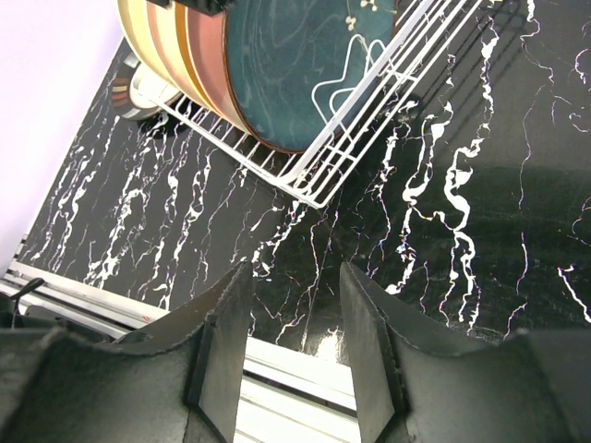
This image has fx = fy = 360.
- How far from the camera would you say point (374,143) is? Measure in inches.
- 16.0 inches.
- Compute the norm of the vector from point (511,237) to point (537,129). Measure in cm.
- Roughly 11.0 centimeters.
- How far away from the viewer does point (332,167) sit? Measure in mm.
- Roughly 416 millimeters.
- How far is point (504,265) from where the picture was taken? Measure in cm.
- 30.8 centimeters, roughly.
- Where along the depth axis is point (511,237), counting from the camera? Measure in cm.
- Depth: 31.3 centimeters.
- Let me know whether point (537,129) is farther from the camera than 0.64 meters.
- no
